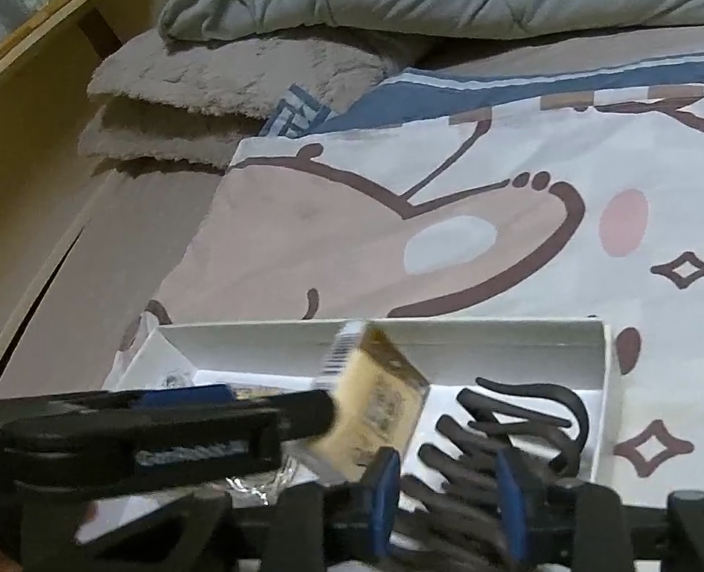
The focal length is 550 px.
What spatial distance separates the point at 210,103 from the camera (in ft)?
1.974

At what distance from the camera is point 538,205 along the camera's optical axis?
1.075 ft

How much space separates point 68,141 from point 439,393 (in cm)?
96.2

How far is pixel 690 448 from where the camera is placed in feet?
0.619

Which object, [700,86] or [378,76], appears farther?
[378,76]

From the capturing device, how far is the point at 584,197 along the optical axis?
310 mm

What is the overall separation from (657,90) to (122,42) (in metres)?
1.082

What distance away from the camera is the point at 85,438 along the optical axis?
5.41 inches

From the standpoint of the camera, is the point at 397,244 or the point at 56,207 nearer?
the point at 397,244

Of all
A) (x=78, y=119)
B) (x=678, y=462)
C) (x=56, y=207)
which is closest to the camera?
(x=678, y=462)

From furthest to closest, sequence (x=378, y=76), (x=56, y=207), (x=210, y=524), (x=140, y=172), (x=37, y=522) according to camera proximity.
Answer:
1. (x=56, y=207)
2. (x=140, y=172)
3. (x=378, y=76)
4. (x=37, y=522)
5. (x=210, y=524)

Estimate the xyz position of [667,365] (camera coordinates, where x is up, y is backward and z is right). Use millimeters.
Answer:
(-35, -219, 141)

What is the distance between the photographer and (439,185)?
0.397 m

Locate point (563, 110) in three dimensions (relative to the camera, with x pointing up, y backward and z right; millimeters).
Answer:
(128, -361, 146)

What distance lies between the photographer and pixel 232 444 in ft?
0.549

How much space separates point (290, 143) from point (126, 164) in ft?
1.413

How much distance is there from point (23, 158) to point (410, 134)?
0.794 metres

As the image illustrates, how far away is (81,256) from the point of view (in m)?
0.697

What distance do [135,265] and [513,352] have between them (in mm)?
495

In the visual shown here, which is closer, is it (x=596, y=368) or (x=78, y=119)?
(x=596, y=368)

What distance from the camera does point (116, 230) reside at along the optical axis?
695mm

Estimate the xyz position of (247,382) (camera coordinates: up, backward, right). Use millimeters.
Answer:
(-63, -364, -71)

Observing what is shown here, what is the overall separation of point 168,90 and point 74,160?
457 mm
